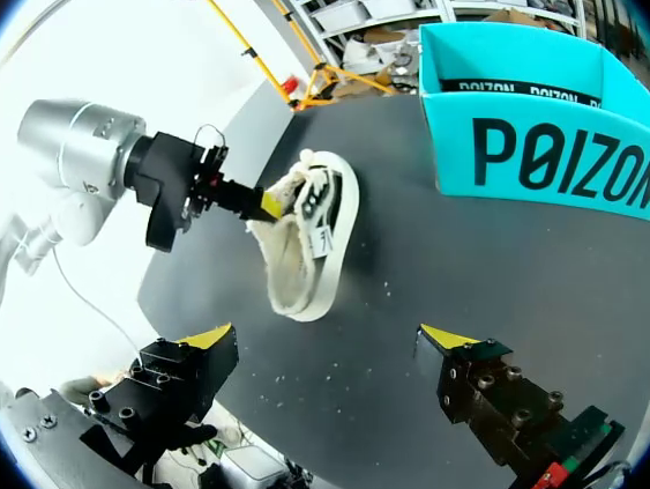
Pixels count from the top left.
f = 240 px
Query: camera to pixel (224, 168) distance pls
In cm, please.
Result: about 44.5 cm
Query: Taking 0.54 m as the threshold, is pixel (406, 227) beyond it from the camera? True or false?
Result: false
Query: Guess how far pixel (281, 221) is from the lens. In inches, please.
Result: about 12.0 in
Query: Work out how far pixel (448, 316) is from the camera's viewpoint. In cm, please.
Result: about 23.1 cm
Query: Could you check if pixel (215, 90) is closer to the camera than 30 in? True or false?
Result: false
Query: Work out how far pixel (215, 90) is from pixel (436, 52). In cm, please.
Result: about 165.1 cm
